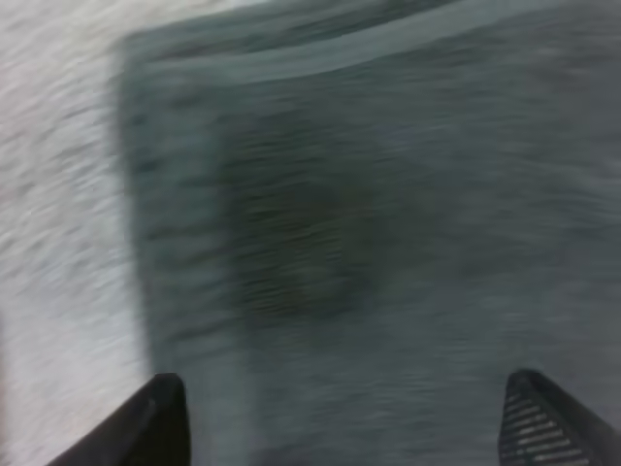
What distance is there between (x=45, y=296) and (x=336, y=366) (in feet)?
0.316

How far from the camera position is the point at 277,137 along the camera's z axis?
17.6cm

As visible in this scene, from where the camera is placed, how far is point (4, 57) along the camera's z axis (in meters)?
0.169

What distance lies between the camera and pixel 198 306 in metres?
0.186

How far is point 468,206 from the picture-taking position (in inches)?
7.46

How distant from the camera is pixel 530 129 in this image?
0.185 meters

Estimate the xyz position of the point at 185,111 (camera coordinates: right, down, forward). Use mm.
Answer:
(-40, -39, 173)

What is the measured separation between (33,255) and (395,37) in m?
0.129

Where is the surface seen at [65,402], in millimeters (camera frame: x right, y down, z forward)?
(-86, 53, 198)

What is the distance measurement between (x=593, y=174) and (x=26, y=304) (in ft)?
0.611

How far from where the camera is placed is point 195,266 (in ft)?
0.599

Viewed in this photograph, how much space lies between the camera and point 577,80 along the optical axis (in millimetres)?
184

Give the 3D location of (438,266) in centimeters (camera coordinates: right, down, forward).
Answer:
(3.7, 0.7, 19.3)

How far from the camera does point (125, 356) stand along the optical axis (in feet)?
0.644

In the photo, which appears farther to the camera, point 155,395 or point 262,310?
point 262,310

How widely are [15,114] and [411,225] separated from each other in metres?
0.123

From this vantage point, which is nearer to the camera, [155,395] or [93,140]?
[155,395]

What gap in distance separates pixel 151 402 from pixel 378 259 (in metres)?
0.114

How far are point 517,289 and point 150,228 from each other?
121 mm

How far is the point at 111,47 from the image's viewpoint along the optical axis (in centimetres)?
17.3

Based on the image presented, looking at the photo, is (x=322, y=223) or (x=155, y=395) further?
(x=322, y=223)
